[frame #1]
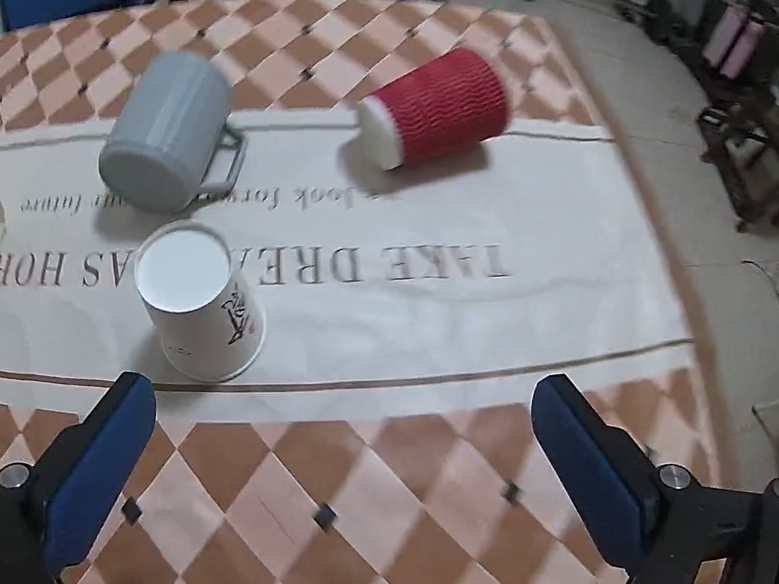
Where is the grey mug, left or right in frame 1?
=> left
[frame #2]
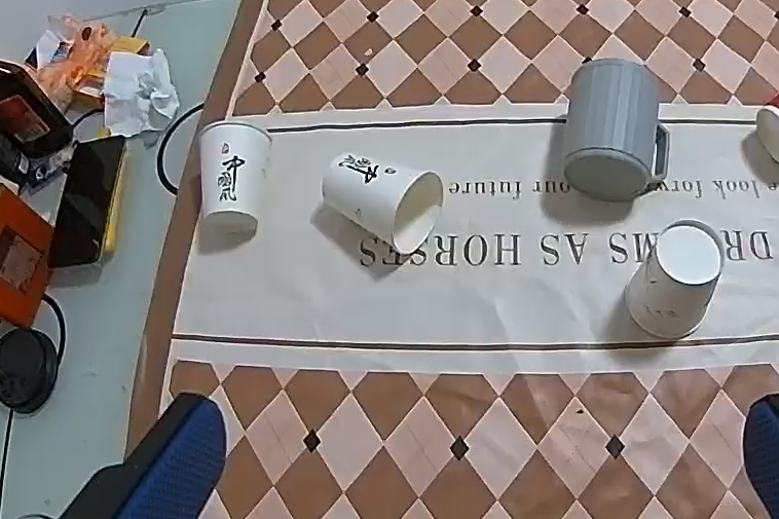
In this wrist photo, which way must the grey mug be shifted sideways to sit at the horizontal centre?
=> left
